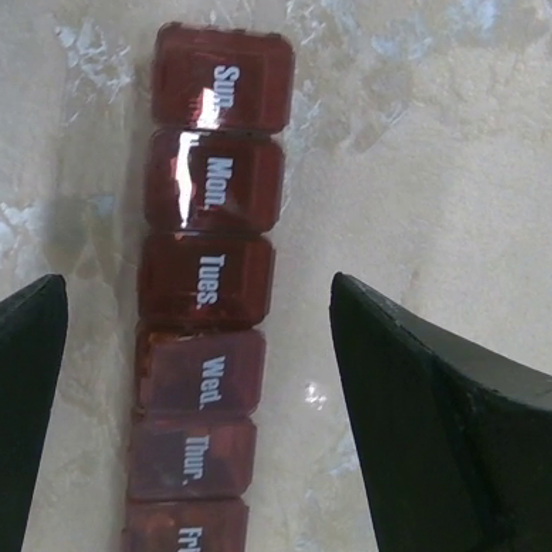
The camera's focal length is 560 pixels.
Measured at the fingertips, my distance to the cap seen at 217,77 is 5.8 cm.
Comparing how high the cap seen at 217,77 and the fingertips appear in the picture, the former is higher.
